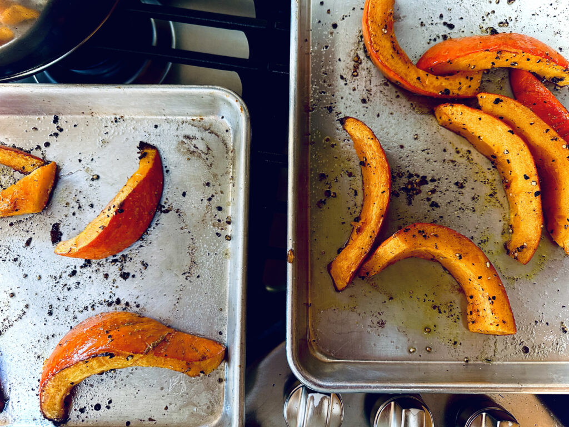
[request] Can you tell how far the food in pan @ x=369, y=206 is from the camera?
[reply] 32.8 centimeters
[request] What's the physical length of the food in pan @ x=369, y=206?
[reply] 12.3 centimeters
